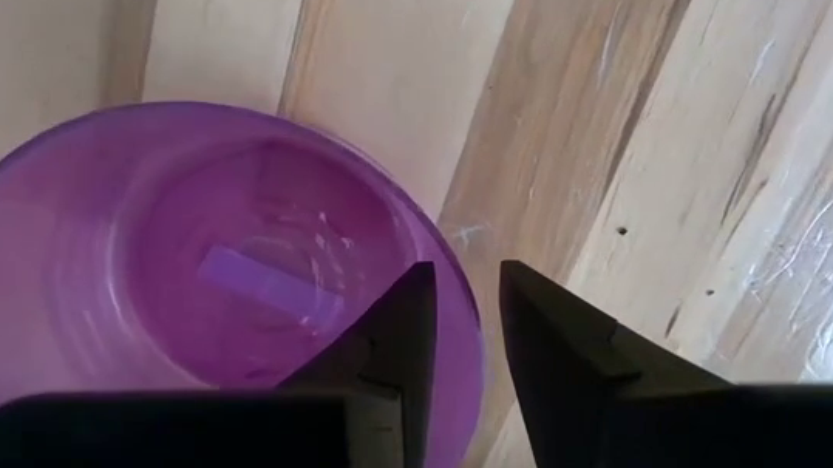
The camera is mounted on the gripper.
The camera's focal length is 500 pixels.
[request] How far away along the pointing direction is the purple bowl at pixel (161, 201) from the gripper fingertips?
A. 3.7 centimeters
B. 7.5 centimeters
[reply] A
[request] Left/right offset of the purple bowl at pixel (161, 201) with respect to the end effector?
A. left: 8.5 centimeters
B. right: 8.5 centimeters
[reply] A
